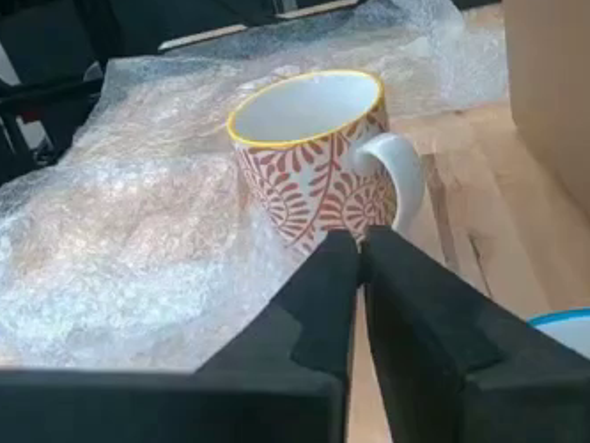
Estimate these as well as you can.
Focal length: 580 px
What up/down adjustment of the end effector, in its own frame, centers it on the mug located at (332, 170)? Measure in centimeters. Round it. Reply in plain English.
The gripper's vertical error to the mug located at (332, 170), expressed in its own frame, is 5 centimeters down.
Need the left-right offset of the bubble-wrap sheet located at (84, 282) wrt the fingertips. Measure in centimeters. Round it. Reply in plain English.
The left-right offset of the bubble-wrap sheet located at (84, 282) with respect to the end effector is 15 centimeters to the left.
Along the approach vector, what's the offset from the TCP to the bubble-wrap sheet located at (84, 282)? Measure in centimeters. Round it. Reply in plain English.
Only counting the approach direction, the bubble-wrap sheet located at (84, 282) is forward of the fingertip plane by 21 centimeters.
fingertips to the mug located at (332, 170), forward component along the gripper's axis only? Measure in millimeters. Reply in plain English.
Along the tool axis, the mug located at (332, 170) sits beyond the tool tip by 153 millimeters.
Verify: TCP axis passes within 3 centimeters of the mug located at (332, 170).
no
